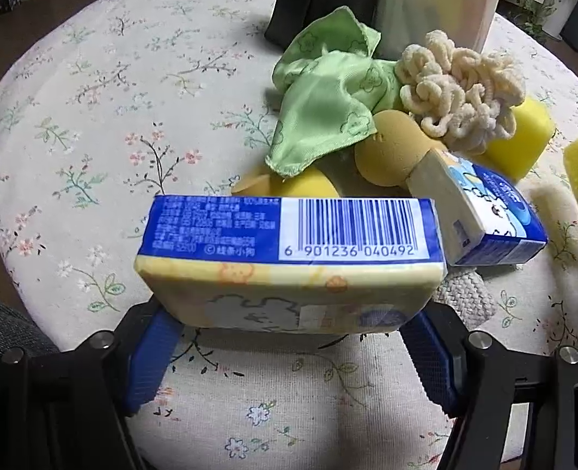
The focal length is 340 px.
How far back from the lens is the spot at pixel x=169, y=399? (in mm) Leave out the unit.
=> 119
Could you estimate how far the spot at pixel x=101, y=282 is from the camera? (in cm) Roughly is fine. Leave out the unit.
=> 14
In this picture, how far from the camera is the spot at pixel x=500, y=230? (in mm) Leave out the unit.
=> 120
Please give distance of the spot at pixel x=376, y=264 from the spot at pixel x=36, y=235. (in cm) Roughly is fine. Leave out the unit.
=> 18
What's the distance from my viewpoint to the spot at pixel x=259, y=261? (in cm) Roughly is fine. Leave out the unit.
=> 7
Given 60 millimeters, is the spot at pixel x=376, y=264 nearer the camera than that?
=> No
